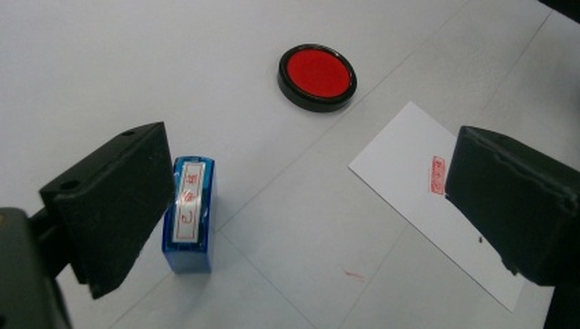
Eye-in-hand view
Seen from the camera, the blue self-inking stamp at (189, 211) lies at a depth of 0.13 m.
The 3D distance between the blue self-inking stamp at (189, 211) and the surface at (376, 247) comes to 0.13 m.
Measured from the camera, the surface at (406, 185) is 0.23 m away.
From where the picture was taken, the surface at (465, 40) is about 0.35 m away.
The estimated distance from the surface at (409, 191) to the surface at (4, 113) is 0.29 m.
